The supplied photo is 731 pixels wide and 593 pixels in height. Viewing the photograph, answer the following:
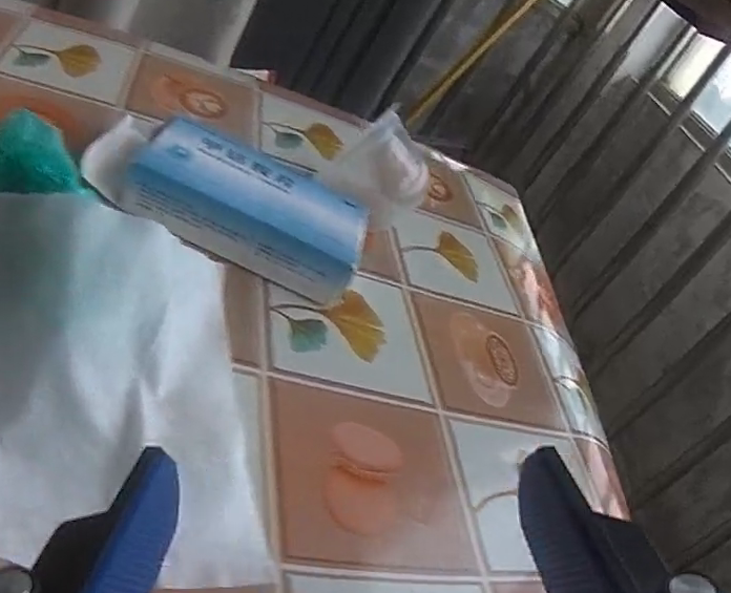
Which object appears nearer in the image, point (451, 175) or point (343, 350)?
point (343, 350)

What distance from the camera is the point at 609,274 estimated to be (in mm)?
1288

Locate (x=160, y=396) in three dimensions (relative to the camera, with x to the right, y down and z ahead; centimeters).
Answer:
(-8.2, 4.0, 24.7)

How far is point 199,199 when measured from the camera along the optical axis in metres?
0.321

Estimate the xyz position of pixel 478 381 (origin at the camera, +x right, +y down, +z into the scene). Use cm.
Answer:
(6.7, 5.0, 37.4)

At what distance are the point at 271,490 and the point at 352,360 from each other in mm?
99

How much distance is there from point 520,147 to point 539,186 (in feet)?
0.519

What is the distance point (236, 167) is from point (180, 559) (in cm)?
21.8

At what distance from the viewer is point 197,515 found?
0.223 meters

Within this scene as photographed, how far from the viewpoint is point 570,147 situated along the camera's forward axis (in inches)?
59.10

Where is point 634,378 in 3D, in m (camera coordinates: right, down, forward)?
(0.531, 0.159, 1.185)

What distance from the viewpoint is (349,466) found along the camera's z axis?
281 mm

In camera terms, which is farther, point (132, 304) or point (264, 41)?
point (264, 41)

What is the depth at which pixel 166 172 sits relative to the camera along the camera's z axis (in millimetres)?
315

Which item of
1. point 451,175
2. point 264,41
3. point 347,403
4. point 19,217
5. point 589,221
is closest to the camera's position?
point 19,217

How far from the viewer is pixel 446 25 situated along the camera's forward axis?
60.53 inches

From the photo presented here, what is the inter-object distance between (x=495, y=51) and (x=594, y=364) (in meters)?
0.879

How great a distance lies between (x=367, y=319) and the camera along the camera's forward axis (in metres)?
0.365

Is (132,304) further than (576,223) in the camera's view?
No

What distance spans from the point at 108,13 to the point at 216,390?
686 mm

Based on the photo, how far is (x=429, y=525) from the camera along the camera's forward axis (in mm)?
278

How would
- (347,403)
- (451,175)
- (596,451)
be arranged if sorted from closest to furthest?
(347,403)
(596,451)
(451,175)

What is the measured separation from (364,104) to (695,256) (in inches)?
25.82
